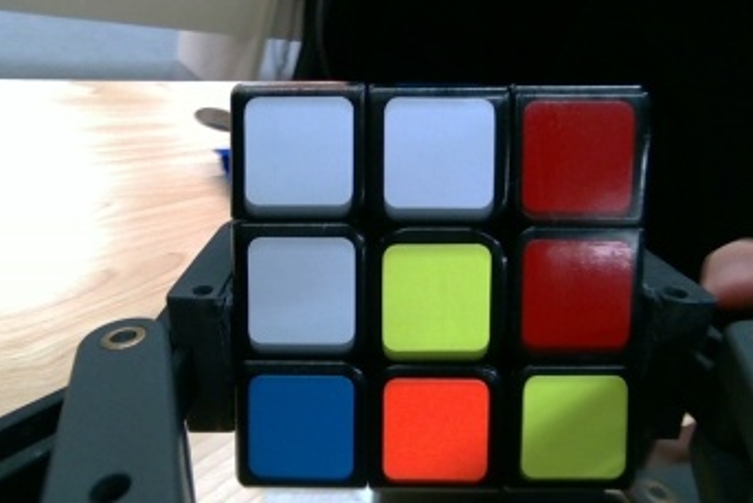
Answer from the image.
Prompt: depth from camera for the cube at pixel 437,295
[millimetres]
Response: The cube at pixel 437,295 sits about 72 millimetres away.

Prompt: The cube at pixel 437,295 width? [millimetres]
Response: About 16 millimetres, judging by the image.

